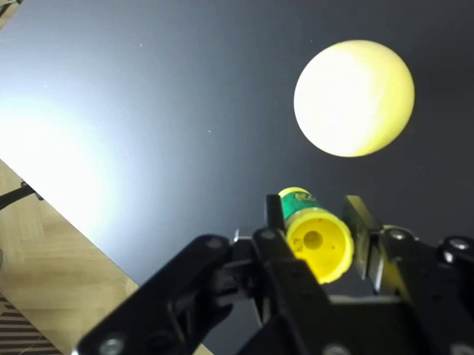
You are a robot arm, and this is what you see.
Query: Is the ball's width under 13 cm? Answer yes or no.
Result: yes
Query: How far off is the ball from whoever took this picture? [cm] Leave out the unit.
Result: 21.4
